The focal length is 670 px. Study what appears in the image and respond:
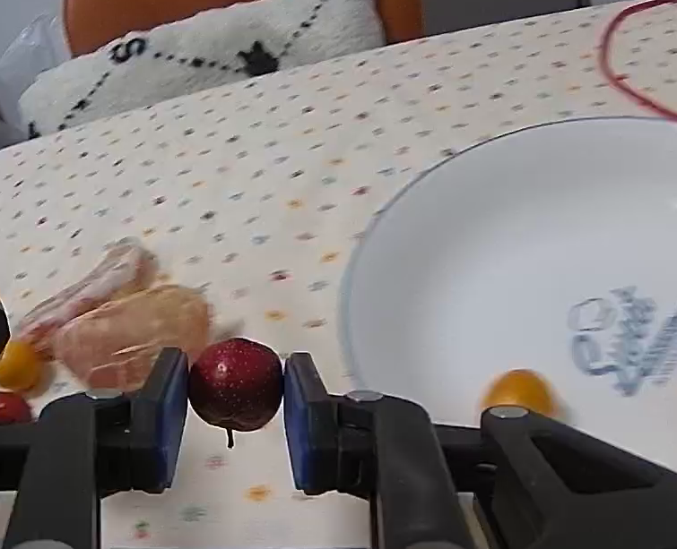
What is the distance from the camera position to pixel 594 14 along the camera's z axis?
1.551ft

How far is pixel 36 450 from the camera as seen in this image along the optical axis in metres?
0.077

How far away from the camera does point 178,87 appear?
77.2 centimetres

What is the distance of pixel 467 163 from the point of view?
0.293m

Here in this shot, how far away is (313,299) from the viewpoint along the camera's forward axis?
30.2cm

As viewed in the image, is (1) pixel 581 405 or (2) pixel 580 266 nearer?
(1) pixel 581 405

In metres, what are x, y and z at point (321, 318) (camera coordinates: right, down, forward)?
(-0.007, 0.019, 0.291)

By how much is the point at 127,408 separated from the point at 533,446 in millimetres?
61

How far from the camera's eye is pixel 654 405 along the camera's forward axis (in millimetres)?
215

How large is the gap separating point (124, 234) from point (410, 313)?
199 millimetres

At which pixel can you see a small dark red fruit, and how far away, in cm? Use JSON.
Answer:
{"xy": [236, 382], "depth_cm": 12.8}

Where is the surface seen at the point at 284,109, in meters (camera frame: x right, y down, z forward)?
(-0.037, -0.115, 0.457)

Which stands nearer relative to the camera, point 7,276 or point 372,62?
point 7,276

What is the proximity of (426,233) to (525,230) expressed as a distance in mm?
47

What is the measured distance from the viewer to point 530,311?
0.261 metres

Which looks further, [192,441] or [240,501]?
[192,441]

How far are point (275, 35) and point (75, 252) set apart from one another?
0.521 metres

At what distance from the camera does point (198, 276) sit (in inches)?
13.08
